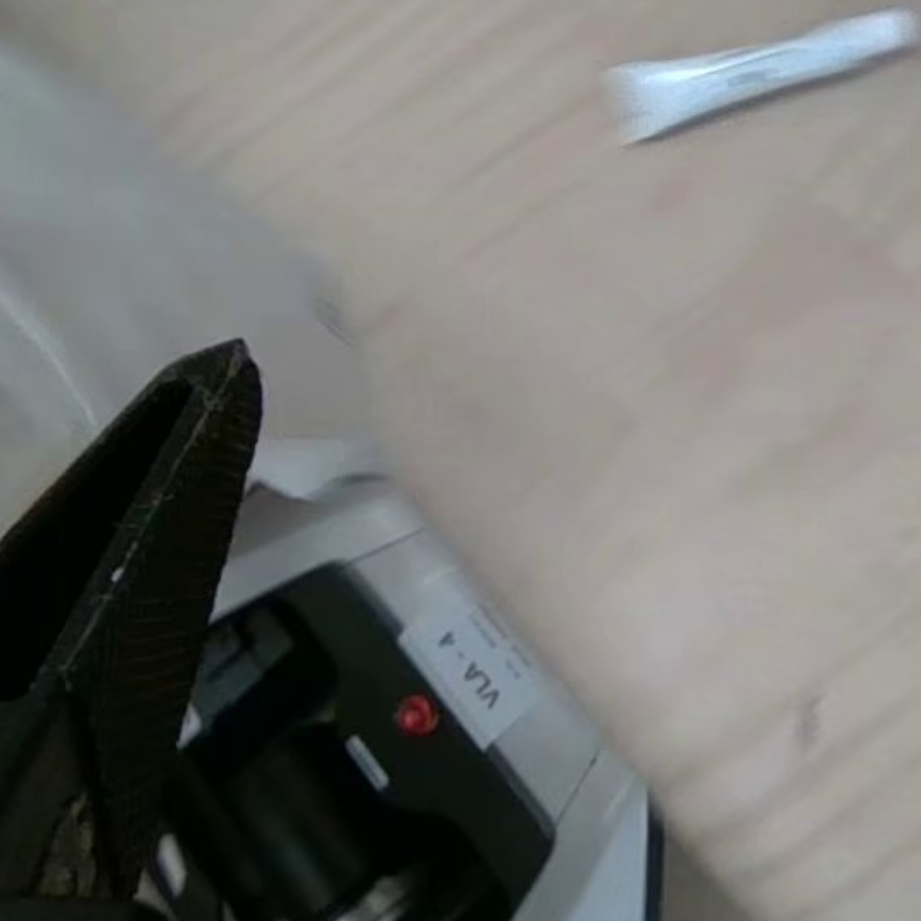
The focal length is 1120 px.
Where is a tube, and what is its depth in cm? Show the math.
Pixel: (761, 71)
Endpoints: (618, 107), (920, 43)
Span in pixels = √((920 − 618)² + (107 − 43)²) = 309 px
Real span ≈ 7.8 cm
Distance from the camera = focal length × real span / span in pixels = 1120 × 7.8 / 309 = 28.3 cm
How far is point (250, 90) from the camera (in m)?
0.323
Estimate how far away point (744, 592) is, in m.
0.255
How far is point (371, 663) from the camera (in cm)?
86.9
